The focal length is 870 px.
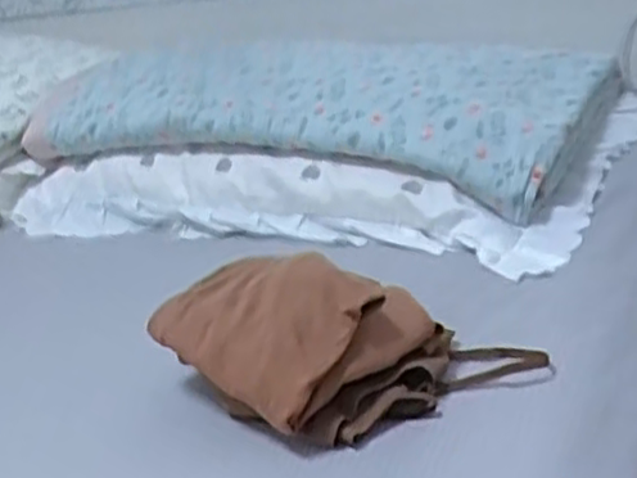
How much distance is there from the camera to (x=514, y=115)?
3.017ft

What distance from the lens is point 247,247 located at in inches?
39.14

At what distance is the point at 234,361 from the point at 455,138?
409 millimetres

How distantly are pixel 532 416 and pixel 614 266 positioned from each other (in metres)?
0.250

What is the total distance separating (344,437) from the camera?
61.6cm

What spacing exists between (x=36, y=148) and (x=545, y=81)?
2.176 feet

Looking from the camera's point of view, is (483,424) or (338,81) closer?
(483,424)

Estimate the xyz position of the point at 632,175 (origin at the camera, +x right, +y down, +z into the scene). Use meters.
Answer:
(0.373, -0.076, 1.027)

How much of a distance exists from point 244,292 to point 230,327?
0.101 feet

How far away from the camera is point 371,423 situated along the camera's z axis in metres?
0.626

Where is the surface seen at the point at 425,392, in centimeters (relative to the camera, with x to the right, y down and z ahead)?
(8.1, 11.5, 65.1)

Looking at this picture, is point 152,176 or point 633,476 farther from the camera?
point 152,176

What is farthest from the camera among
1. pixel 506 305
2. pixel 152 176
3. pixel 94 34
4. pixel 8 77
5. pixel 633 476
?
pixel 94 34

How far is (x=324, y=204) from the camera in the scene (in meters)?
0.970

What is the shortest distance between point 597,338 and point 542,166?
23.5 centimetres

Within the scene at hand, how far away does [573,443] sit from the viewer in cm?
60.4

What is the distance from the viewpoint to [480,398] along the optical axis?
654mm

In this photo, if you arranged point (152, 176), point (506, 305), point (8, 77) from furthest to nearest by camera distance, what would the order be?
point (8, 77) → point (152, 176) → point (506, 305)

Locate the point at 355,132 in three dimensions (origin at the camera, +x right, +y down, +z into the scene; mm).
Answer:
(39, -113, 928)

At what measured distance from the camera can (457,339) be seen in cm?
73.3

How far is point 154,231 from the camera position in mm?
1075

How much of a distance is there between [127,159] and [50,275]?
17.4 cm
